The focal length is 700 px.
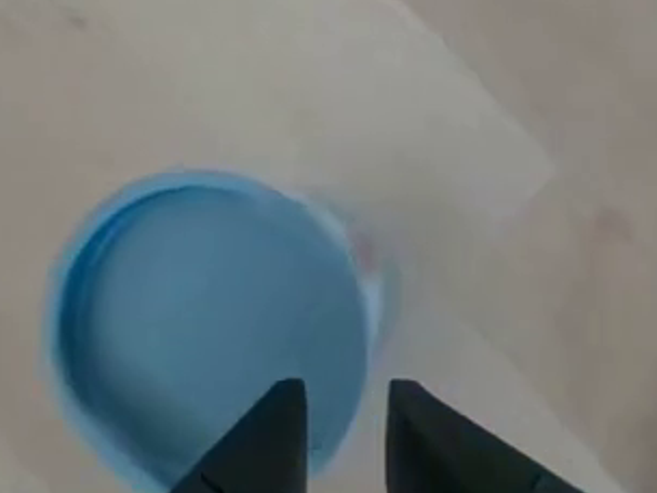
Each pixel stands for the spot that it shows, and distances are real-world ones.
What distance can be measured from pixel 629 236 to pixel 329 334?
105 millimetres

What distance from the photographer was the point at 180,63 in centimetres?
21.2

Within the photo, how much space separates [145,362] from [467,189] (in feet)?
0.35

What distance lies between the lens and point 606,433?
196 mm

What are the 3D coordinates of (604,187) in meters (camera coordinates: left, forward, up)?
(-0.074, 0.194, 0.016)

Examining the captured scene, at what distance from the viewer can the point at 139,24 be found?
21.4 cm

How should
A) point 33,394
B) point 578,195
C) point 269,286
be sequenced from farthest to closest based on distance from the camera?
1. point 33,394
2. point 578,195
3. point 269,286

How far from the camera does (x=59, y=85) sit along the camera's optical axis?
22.0 cm

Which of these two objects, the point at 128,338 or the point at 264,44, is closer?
the point at 128,338

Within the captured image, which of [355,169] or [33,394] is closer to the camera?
[355,169]

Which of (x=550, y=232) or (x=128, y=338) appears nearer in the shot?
(x=128, y=338)

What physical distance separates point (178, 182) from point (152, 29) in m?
0.10

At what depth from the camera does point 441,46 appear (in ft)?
0.65

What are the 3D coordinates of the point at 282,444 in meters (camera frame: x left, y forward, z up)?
(0.005, 0.074, -0.022)

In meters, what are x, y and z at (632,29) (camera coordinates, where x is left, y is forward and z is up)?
(-0.080, 0.191, 0.057)

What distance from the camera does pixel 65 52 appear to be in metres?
0.22

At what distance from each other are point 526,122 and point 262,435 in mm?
146

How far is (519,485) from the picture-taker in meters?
0.07

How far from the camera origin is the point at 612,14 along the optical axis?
192 mm

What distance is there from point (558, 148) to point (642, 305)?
49 millimetres

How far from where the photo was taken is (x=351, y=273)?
0.13 metres

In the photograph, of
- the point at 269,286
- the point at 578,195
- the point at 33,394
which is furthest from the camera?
the point at 33,394

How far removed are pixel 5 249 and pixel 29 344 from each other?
3.3cm
